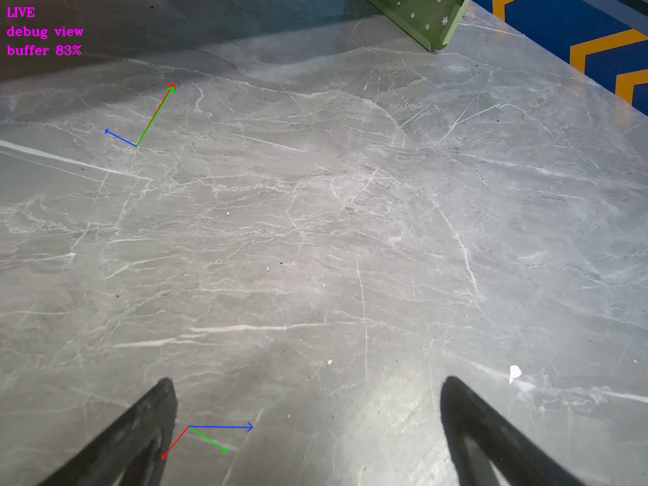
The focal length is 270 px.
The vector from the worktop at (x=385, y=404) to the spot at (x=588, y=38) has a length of 63.9 cm.
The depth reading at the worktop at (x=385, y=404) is 16.8 cm.
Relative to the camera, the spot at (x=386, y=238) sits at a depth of 22.2 cm.
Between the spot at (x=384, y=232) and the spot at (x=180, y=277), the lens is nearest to the spot at (x=180, y=277).
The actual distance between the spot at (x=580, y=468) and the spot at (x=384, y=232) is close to 17.8 cm.
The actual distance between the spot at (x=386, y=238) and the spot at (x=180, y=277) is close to 15.4 cm.
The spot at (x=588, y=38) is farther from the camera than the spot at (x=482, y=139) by 15.7 cm.
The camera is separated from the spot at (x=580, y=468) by 17.5 cm.
